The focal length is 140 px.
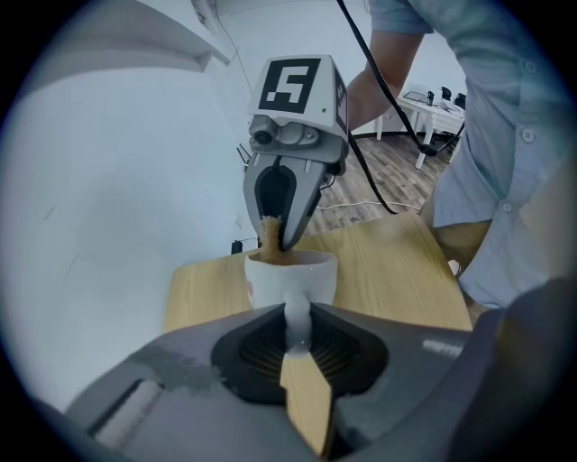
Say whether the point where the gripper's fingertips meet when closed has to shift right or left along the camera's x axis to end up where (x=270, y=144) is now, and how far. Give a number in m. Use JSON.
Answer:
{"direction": "left", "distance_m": 0.029}

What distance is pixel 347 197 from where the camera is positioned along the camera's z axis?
115.2 centimetres

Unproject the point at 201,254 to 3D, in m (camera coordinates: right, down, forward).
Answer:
(-0.337, 0.083, 0.458)

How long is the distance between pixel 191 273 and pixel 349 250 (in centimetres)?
36.1

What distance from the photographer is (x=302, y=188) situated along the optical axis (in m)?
0.133

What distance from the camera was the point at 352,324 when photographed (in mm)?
63

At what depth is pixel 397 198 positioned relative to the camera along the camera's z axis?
1012 millimetres

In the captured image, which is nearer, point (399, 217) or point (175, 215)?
point (399, 217)

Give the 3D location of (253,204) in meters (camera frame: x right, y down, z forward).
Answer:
(-0.044, -0.033, 0.158)

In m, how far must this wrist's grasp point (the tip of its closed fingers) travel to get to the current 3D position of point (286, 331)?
0.033

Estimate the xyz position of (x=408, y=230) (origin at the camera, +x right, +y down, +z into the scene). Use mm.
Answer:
(216, -3, 203)

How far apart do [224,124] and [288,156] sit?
1241 millimetres

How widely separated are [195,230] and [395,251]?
1.953 ft

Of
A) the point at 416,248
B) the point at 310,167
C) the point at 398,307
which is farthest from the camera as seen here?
the point at 416,248

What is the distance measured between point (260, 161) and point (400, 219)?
0.263 m

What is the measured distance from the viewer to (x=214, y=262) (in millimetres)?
290

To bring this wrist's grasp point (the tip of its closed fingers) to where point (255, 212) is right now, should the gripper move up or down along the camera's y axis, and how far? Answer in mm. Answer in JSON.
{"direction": "up", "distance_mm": 77}

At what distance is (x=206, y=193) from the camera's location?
0.569m

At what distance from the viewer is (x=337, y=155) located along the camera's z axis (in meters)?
0.113

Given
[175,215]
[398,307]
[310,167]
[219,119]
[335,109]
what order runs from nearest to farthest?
1. [335,109]
2. [310,167]
3. [398,307]
4. [175,215]
5. [219,119]

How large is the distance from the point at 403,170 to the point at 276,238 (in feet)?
5.728

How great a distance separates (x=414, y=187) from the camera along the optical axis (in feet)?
3.359

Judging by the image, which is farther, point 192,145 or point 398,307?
point 192,145

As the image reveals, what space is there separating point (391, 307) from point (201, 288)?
1.179ft

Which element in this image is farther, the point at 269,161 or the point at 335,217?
the point at 335,217

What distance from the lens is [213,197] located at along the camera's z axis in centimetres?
61.8

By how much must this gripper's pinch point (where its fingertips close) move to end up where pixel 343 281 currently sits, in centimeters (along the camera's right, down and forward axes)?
(7.4, 2.3, 8.4)
